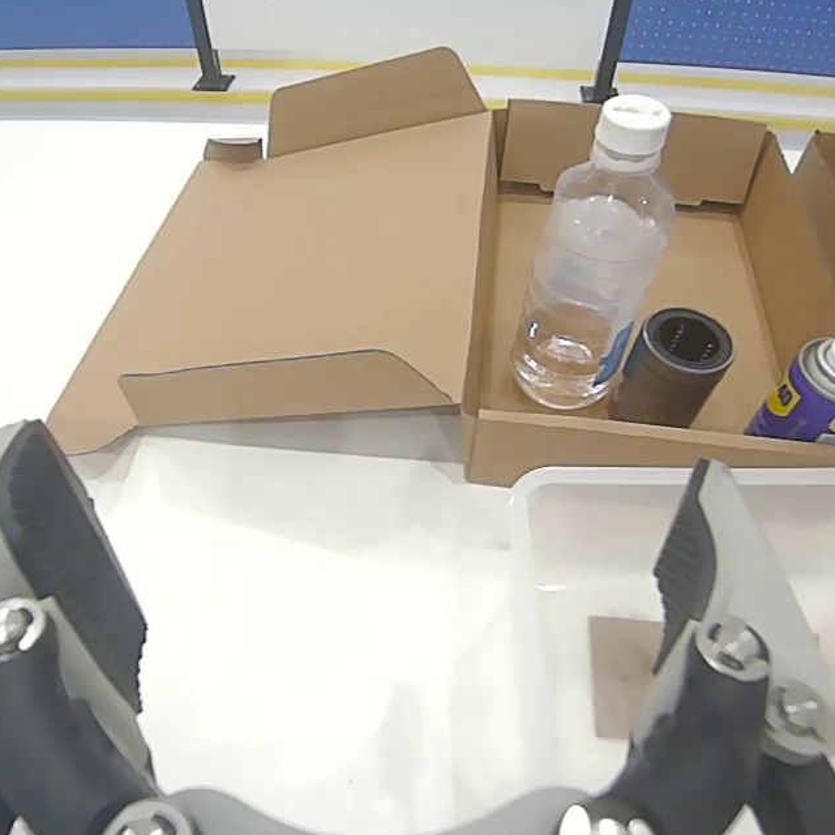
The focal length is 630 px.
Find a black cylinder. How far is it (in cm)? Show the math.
Location: (681, 352)
Endpoints: (631, 349), (709, 394)
Span in the image = √((709 − 631)² + (394 − 349)²) = 90 px
Physical span ≈ 4.8 cm
Depth = focal length × physical span / span in the image = 630 × 4.8 / 90 = 33.6 cm
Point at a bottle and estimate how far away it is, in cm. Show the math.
Location: (606, 232)
Endpoints: (542, 236), (655, 269)
Span in the image = √((655 − 542)² + (269 − 236)²) = 118 px
Physical span ≈ 5.8 cm
Depth = focal length × physical span / span in the image = 630 × 5.8 / 118 = 31.0 cm
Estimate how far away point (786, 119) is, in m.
2.075
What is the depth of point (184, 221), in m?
0.520
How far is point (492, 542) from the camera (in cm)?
34.9
